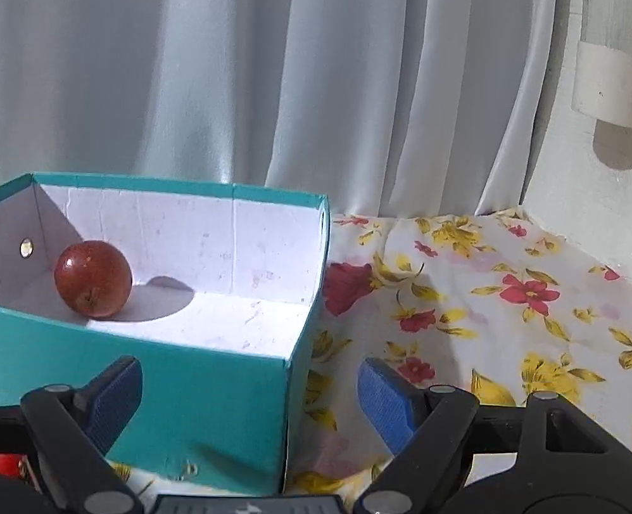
the spot at pixel [176, 199] z distance from camera	390 mm
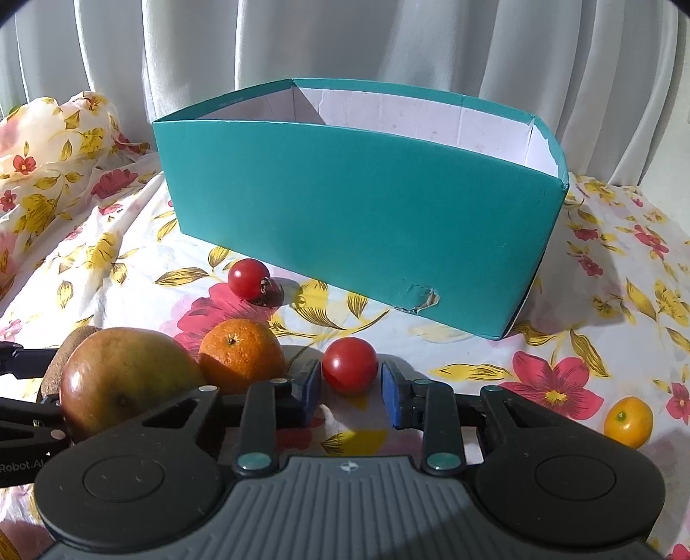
the tomato at [350, 364] z distance from camera	150 mm
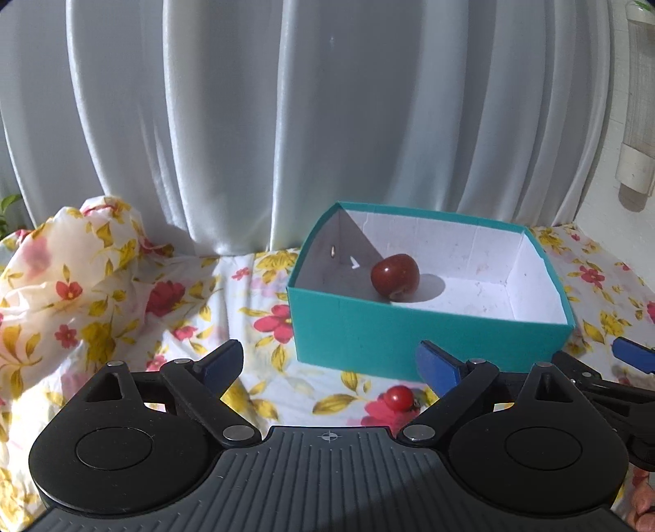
the red apple at [395, 275] z distance from camera	387 mm
